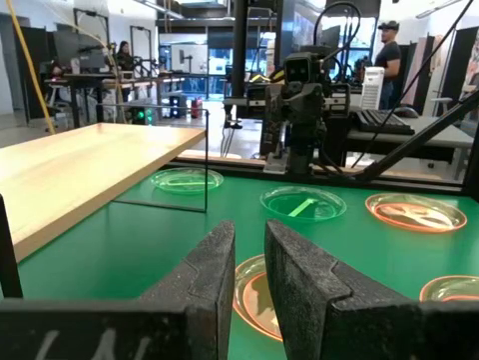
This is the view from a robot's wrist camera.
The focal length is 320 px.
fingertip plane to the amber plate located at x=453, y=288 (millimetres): 223
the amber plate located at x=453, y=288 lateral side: right
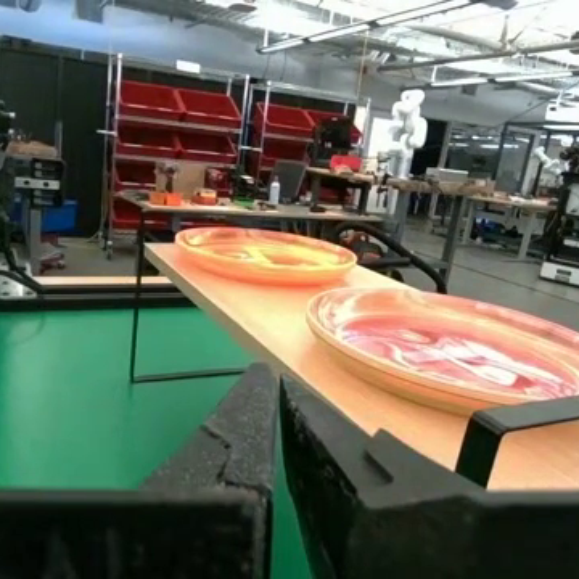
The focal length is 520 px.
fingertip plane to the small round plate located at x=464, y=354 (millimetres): 141
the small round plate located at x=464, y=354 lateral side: right
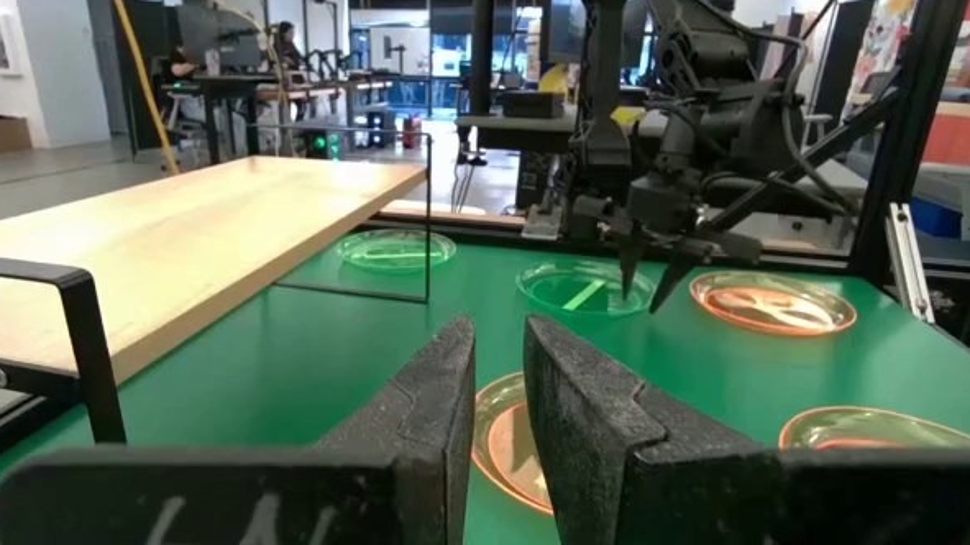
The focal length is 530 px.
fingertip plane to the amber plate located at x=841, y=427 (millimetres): 222
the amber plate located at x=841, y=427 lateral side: right
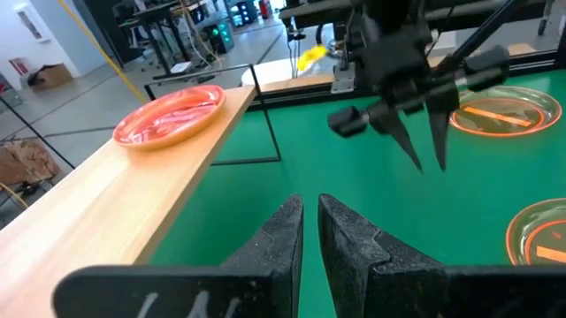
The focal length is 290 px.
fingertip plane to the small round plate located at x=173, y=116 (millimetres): 305
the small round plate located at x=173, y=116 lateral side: left
